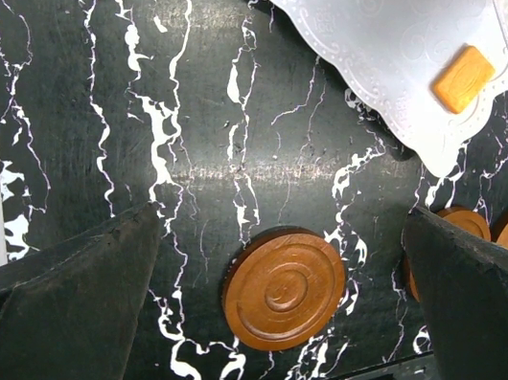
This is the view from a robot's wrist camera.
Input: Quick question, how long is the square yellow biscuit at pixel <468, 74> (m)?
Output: 0.057 m
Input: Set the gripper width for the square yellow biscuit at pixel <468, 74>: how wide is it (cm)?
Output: 3.7 cm
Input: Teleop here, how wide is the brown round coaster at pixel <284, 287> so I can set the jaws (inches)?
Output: 4.2 in
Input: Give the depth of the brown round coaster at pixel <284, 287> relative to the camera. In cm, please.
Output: 35.5 cm
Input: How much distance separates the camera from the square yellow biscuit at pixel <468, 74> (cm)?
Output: 36.8 cm
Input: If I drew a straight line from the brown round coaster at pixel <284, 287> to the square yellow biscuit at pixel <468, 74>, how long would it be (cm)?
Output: 24.8 cm
